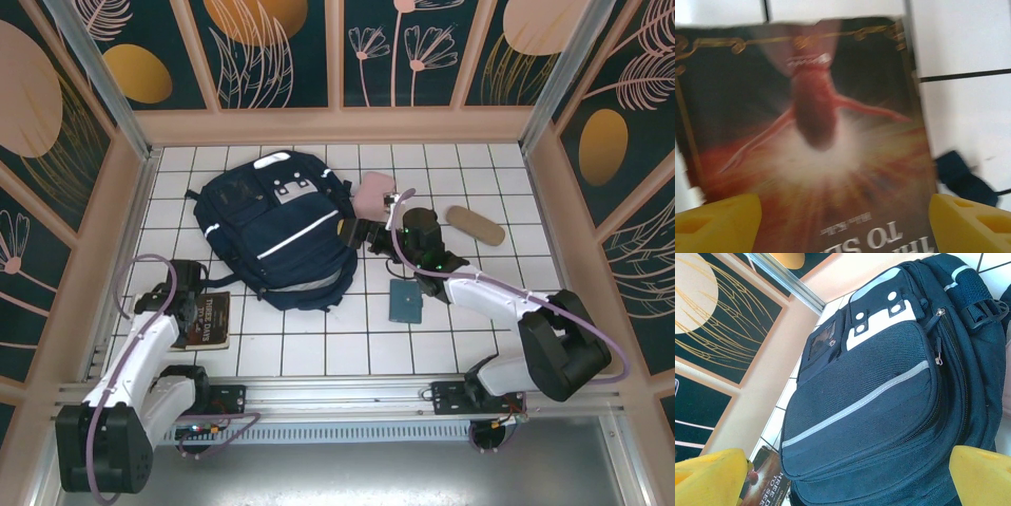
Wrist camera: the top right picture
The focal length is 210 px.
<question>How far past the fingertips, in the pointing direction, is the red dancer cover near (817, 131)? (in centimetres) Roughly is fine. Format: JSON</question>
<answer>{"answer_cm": 4}</answer>
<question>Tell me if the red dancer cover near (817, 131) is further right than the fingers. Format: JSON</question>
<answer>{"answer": false}</answer>
